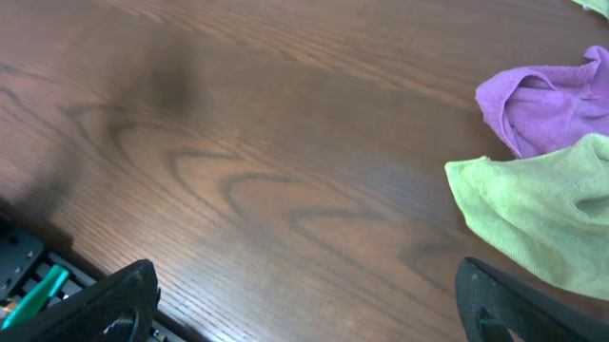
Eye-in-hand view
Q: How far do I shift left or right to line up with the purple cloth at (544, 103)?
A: 10.7 in right
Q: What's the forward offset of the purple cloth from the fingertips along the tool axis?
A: 10.8 in
